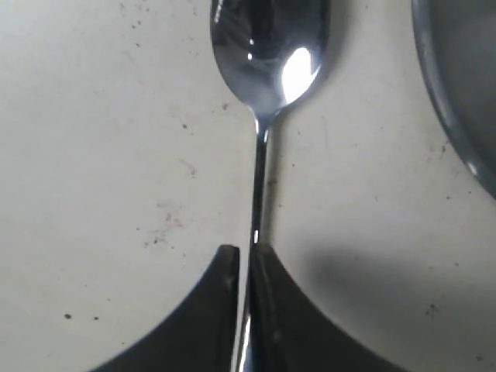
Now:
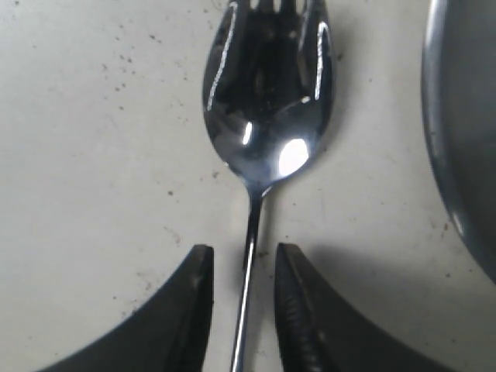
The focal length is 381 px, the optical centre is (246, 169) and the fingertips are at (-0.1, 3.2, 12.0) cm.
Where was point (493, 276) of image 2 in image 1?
[493, 193]
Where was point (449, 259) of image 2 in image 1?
[449, 181]
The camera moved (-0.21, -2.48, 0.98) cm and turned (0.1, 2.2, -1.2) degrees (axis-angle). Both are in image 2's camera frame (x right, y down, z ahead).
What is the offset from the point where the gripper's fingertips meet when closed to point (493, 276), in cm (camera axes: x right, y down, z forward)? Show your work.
Match in image 1: (493, 193)
Lens distortion: small
Without the rotation = (493, 193) rotated by (-0.1, -2.2, 1.2) degrees = (472, 198)
Parallax in y = 198 − 276 = -78 px
Pixels from centre = 198 − 169 = 29 px
Depth = (focal length × move down − pixels from centre × move ahead) / parallax = (381 × (-2.48) − 29 × 0.98) / (-78) = (-944.88 − 28.42) / (-78) = -973.3 / (-78) = 12.5 cm
Right of the camera ≈ 8.0 cm
Down from the camera ≈ 3.4 cm
From the fingertips = (right, down, depth) − fingertips = (8.0, 3.4, 12.5) − (-0.1, 3.2, 12.0) = (8.1, 0.2, 0.5) cm
Between the fingers? no
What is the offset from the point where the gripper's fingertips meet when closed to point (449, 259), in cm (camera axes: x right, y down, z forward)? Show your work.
Match in image 1: (449, 181)
Lens distortion: small
Without the rotation = (449, 181) rotated by (-0.1, -2.2, 1.2) degrees = (430, 185)
Parallax in y = 185 − 259 = -74 px
Pixels from centre = 185 − 169 = 16 px
Depth = (focal length × move down − pixels from centre × move ahead) / parallax = (381 × (-2.48) − 16 × 0.98) / (-74) = (-944.88 − 15.68) / (-74) = -960.56 / (-74) = 13.0 cm
Right of the camera = (x − centre x) × depth / focal length = (449 − 246) × 13.0 / 381 = 6.9 cm
Down from the camera = (y − centre y) × depth / focal length = (259 − 169) × 13.0 / 381 = 3.1 cm
From the fingertips = (right, down, depth) − fingertips = (6.9, 3.1, 13.0) − (-0.1, 3.2, 12.0) = (7.0, -0.1, 1.0) cm
Between the fingers? no
